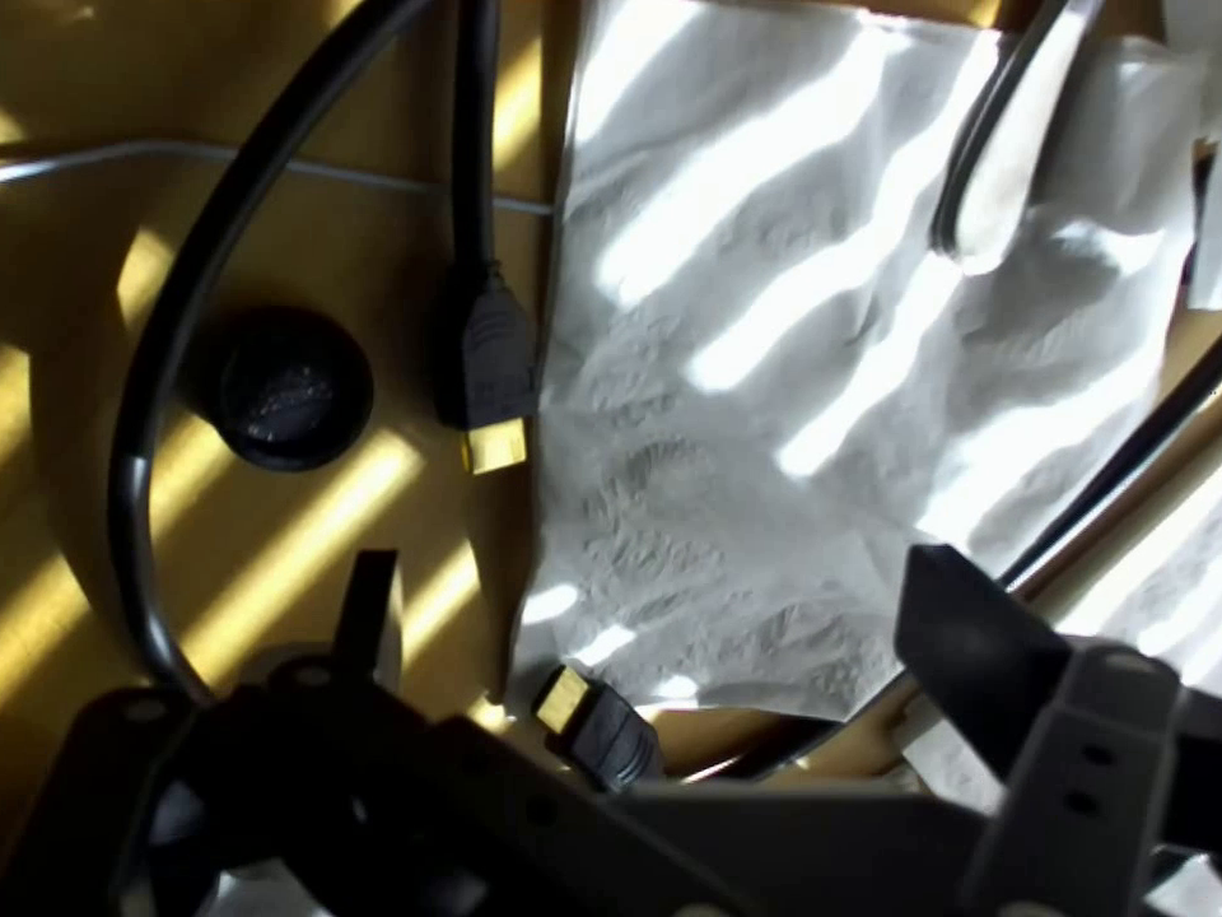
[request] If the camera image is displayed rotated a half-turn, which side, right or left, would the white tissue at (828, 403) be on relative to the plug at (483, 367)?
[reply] left
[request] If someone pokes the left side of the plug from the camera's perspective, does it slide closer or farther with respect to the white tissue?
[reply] closer
